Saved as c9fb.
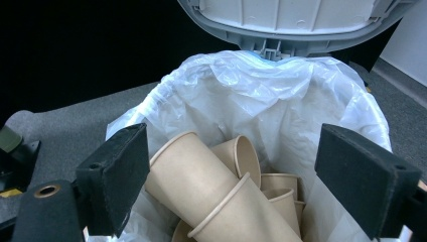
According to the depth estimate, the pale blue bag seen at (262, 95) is 8.9 inches from the camera.
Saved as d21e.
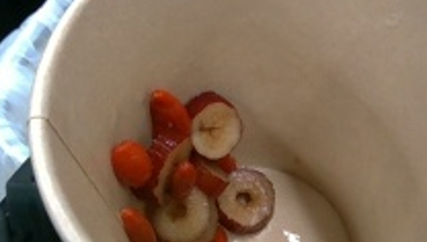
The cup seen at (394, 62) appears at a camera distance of 4.0 inches.
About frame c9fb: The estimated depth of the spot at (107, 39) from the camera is 43.0 inches.
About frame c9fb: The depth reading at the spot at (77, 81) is 47.5 inches.
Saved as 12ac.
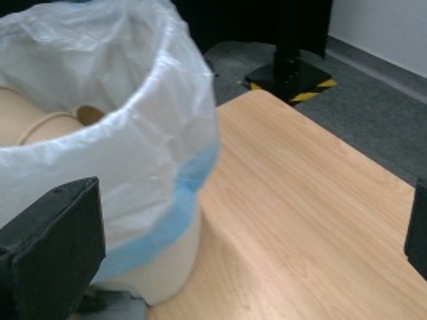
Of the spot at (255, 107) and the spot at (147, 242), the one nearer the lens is the spot at (147, 242).
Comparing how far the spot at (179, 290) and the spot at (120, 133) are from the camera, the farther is the spot at (179, 290).
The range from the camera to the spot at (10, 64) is 13.0 inches.
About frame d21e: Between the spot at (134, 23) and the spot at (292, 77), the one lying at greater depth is the spot at (292, 77).
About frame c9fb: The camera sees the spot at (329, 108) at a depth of 8.1 inches.
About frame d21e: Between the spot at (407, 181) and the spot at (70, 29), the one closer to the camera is the spot at (70, 29).
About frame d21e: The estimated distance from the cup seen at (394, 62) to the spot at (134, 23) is 2.4 inches.
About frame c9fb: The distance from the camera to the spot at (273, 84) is 8.5 inches.
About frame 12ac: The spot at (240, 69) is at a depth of 67.9 inches.
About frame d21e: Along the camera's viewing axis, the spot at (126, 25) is 3.7 inches out.
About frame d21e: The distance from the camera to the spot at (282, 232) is 6.1 inches.
